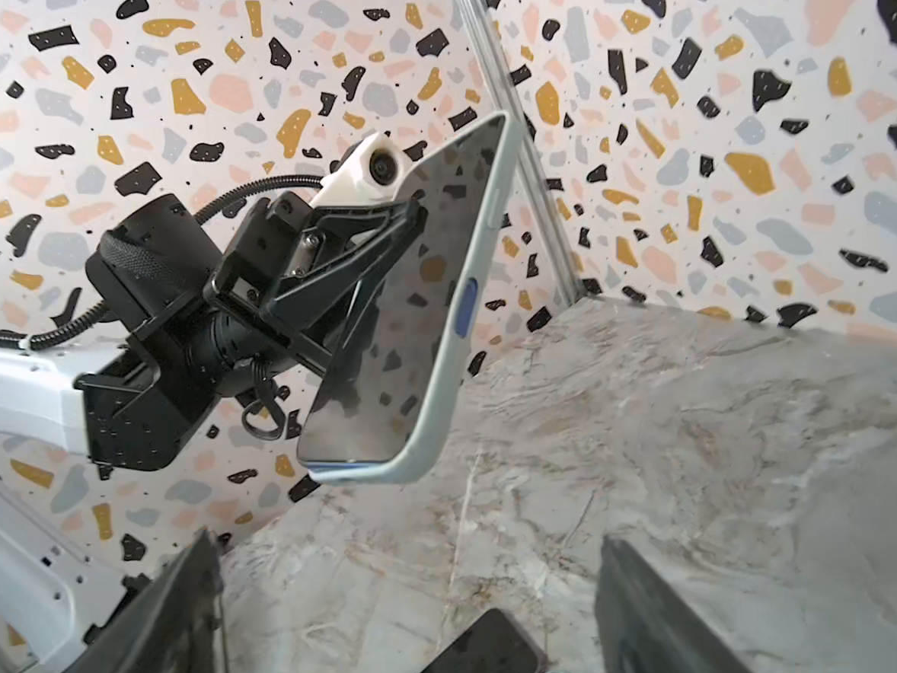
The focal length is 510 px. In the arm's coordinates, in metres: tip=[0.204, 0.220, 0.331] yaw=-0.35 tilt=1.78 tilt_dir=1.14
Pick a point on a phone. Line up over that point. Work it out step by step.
Phone: pixel (486, 668)
Where the gripper would land: below the image
Offset right in the image ≈ -0.059 m
Offset up in the image ≈ 0.246 m
Image right, in the arm's axes = (cos(yaw), sin(yaw)) = (cos(-0.35), sin(-0.35)) = (0.939, -0.343)
Image up, in the arm's axes = (-sin(yaw), cos(yaw)) = (0.343, 0.939)
Move = offset right * image right + offset up * image up = -0.059 * (0.939, -0.343) + 0.246 * (0.343, 0.939) = (0.029, 0.251) m
New position = tip + move = (0.204, 0.220) + (0.029, 0.251) = (0.233, 0.471) m
Distance to move = sqrt(0.029^2 + 0.251^2) = 0.253 m
Already lined up (within 0.02 m)? 0.253 >= 0.02, so no
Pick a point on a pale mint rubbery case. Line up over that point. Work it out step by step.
Pale mint rubbery case: pixel (419, 453)
Where the gripper would land: below the image
Offset right in the image ≈ 0.002 m
Offset up in the image ≈ 0.047 m
Image right, in the arm's axes = (cos(yaw), sin(yaw)) = (cos(-0.35), sin(-0.35)) = (0.939, -0.343)
Image up, in the arm's axes = (-sin(yaw), cos(yaw)) = (0.343, 0.939)
Move = offset right * image right + offset up * image up = 0.002 * (0.939, -0.343) + 0.047 * (0.343, 0.939) = (0.018, 0.043) m
New position = tip + move = (0.204, 0.220) + (0.018, 0.043) = (0.222, 0.263) m
Distance to move = sqrt(0.018^2 + 0.043^2) = 0.047 m
Already lined up (within 0.02 m)? 0.047 >= 0.02, so no
